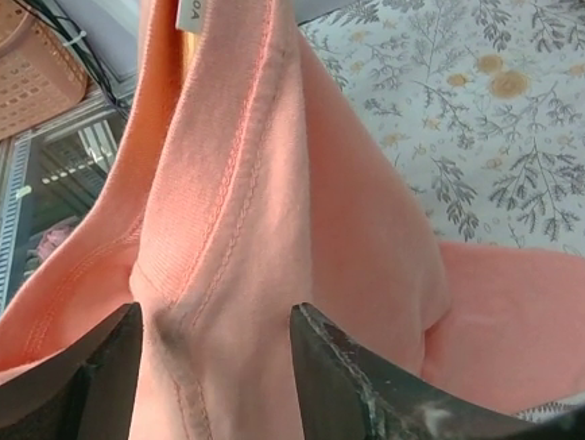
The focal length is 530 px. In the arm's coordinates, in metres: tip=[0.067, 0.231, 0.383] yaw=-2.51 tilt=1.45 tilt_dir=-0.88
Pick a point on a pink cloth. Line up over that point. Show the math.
Pink cloth: pixel (251, 203)
Where the gripper would land: (216, 309)
Error right in the picture ≈ 0.016 m
Error up in the picture ≈ 0.024 m
Picture right, in the arm's axes = (cos(yaw), sin(yaw)) = (cos(-2.51), sin(-2.51)) = (-0.807, -0.590)
Picture up, in the arm's axes = (-sin(yaw), cos(yaw)) = (0.590, -0.807)
Move = error right × picture right + error up × picture up = 0.016 × (-0.807, -0.590) + 0.024 × (0.590, -0.807) = (0.001, -0.029) m
New position = tip + move = (0.067, 0.231) + (0.001, -0.029) = (0.068, 0.202) m
Distance to move = √(0.001² + (-0.029)²) = 0.029 m
Lined up before the move (within 0.02 m)? 0.029 ≥ 0.02, so no
